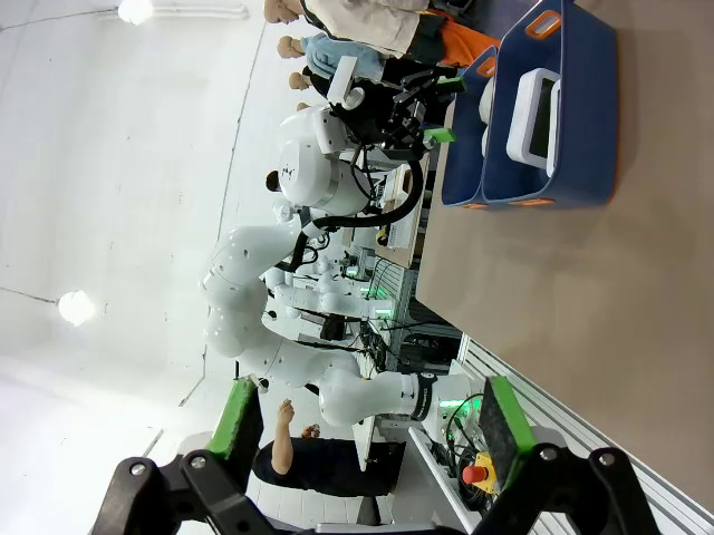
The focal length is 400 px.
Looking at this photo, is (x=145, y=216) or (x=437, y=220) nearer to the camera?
(x=437, y=220)

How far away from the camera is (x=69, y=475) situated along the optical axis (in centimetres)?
207.6

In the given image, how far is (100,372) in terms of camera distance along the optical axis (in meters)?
3.628

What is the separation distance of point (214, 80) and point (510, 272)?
427.1cm

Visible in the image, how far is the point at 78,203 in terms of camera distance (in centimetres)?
367.6

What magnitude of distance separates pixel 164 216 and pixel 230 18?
7.905ft

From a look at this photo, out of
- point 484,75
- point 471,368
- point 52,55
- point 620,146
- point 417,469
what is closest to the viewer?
point 620,146

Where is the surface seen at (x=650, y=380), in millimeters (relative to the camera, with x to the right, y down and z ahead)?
(276, 99, 299)

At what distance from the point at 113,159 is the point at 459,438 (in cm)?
436.3

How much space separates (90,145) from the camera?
3.634 meters

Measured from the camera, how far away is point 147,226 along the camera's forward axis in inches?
153.09

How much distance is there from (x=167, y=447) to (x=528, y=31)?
3.440m

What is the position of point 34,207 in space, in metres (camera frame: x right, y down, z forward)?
(-3.742, -0.783, 3.527)

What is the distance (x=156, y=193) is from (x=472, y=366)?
12.829 ft

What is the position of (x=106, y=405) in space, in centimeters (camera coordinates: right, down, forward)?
(-233.4, 120.4, 309.5)

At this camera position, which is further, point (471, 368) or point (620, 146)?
point (471, 368)

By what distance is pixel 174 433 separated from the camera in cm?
305.3

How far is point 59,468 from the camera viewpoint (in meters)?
2.083

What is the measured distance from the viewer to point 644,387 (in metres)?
0.305

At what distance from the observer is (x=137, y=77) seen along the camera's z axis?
144.17 inches

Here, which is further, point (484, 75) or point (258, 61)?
point (258, 61)

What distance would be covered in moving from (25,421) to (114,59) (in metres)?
3.908

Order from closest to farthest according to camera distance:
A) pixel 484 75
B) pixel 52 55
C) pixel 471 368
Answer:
pixel 484 75 → pixel 471 368 → pixel 52 55
